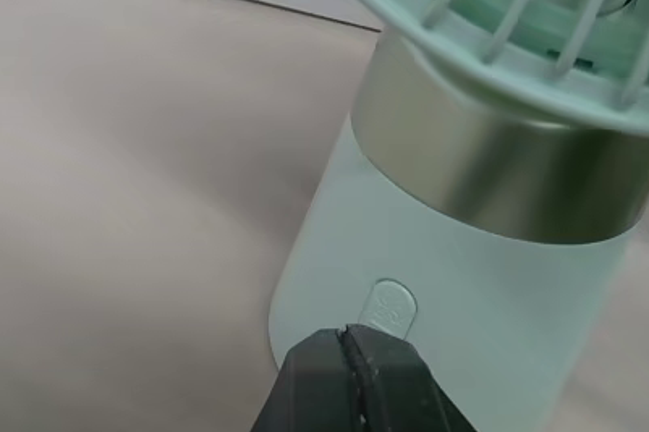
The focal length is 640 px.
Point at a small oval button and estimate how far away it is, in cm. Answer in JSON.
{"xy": [387, 306], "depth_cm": 13.6}
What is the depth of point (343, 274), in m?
0.139
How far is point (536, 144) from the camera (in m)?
0.110
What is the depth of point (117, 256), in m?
0.165
